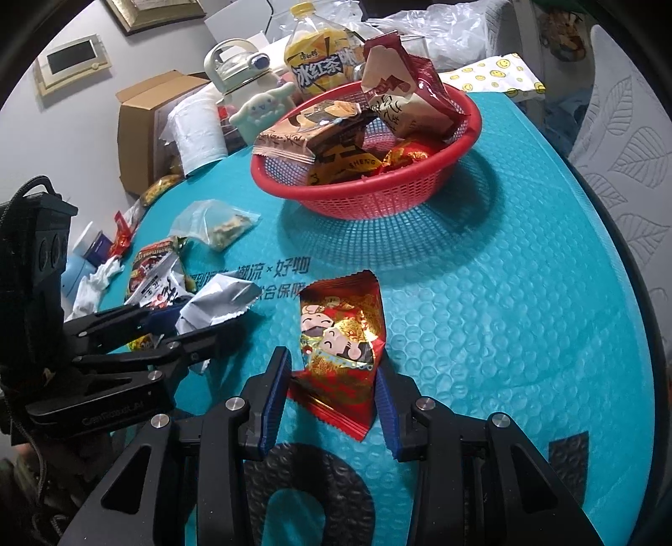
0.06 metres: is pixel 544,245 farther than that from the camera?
yes

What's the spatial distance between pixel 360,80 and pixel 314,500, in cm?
39.1 centimetres

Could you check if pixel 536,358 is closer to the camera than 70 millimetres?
no

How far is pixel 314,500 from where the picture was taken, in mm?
96 millimetres

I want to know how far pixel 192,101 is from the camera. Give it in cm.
28.6 centimetres

